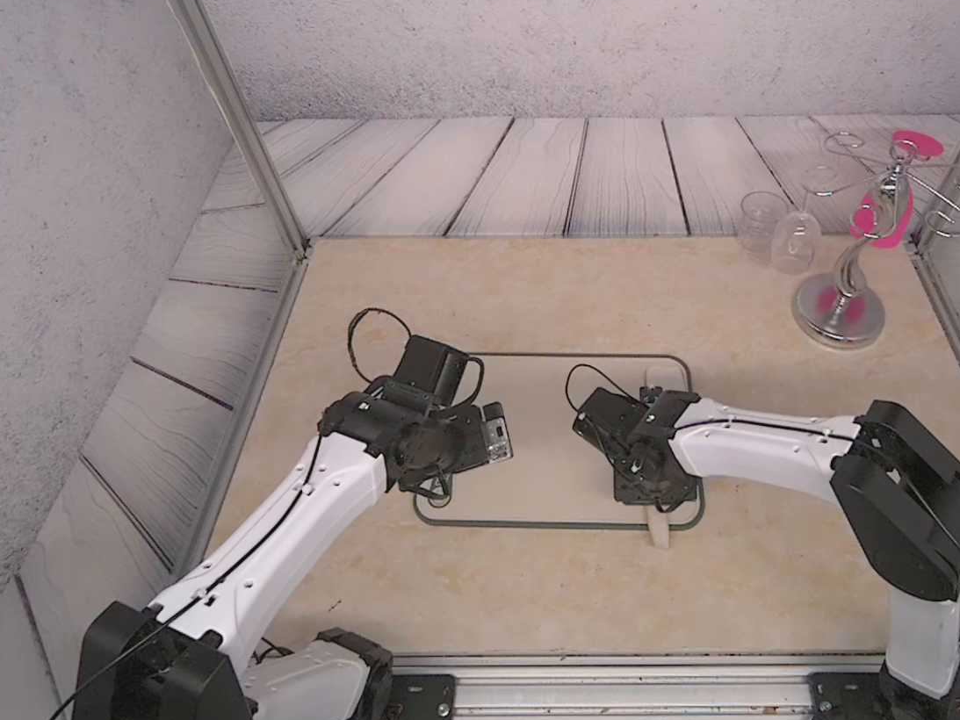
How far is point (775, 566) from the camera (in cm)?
85.8
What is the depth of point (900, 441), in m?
0.51
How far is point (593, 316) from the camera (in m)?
1.12
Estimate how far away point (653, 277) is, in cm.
118.6
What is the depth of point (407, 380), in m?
0.64
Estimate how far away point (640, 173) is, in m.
1.16
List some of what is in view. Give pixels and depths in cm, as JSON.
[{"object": "white ceramic knife", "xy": [660, 524], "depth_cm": 86.6}, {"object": "clear wine glass", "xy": [795, 238], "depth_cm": 103.7}, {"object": "clear drinking glass", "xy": [757, 210], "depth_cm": 121.9}, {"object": "chrome pink glass holder stand", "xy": [829, 311], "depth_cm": 111.8}]
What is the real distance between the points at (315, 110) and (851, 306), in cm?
93.2
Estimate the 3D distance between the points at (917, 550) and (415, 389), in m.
0.44
